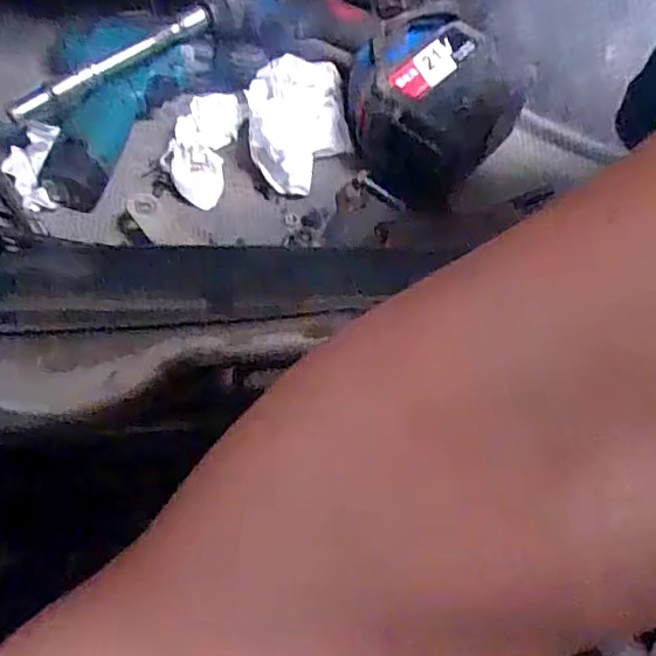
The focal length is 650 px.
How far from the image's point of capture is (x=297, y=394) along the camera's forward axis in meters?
0.175

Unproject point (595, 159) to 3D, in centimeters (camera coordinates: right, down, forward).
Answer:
(21.7, -13.7, 53.0)

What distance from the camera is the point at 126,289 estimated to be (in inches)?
8.93

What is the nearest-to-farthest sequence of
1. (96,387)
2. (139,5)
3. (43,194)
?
(96,387) < (43,194) < (139,5)

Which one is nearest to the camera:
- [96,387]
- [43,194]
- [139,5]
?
[96,387]

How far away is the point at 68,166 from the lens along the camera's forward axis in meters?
0.472

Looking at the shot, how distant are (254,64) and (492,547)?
0.486m

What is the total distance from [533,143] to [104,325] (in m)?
0.412

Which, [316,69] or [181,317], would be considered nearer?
[181,317]

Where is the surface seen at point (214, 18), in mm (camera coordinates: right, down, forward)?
(-89, -244, 501)

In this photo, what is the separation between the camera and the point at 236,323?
0.739ft

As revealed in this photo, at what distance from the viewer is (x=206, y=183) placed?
0.513m

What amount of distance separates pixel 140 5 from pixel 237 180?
17.3 cm

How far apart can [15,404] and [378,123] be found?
35.0 cm

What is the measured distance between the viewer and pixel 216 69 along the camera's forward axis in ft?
1.770

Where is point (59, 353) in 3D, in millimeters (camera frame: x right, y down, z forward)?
(-90, 9, 217)

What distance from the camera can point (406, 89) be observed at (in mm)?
463

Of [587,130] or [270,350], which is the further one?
[587,130]

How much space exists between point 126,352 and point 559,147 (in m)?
0.428

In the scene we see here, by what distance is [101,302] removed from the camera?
223 mm

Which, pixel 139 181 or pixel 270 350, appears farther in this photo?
pixel 139 181

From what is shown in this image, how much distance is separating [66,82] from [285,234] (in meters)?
0.197

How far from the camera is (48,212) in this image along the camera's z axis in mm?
488
